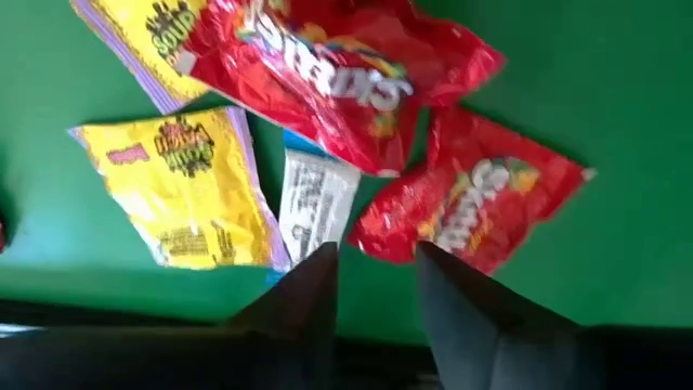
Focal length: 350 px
Starting your eye at the red packet at (336,65) in the image and moving it to the yellow packet at (174,161), does your gaze move left or right?
a: right
b: left

b: left

Quick one: tapping the yellow packet at (174,161) to move it nearer the red packet at (336,65). left or right side, as seen in the image?
a: right
b: left

b: left

Suppose a radar at the camera lens pinged once. Would the echo off the yellow packet at (174,161) arrive before the echo off the red packet at (336,65)?
a: no
b: yes

a: no

